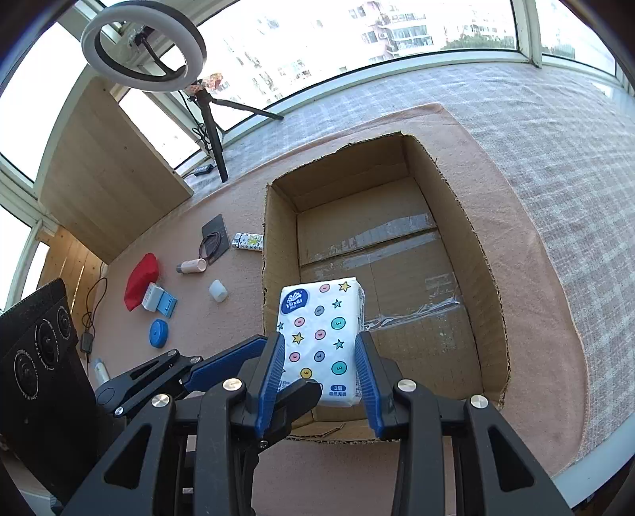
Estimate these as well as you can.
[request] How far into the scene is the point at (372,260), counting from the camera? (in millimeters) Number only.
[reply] 238
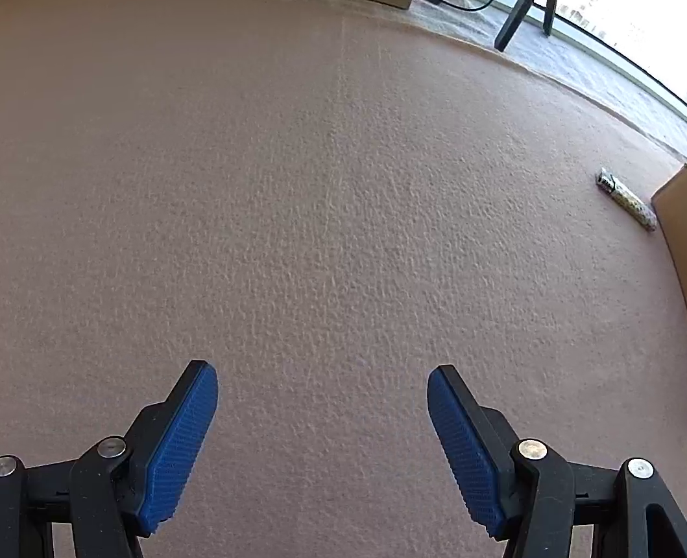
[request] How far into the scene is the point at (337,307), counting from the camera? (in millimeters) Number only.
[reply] 212
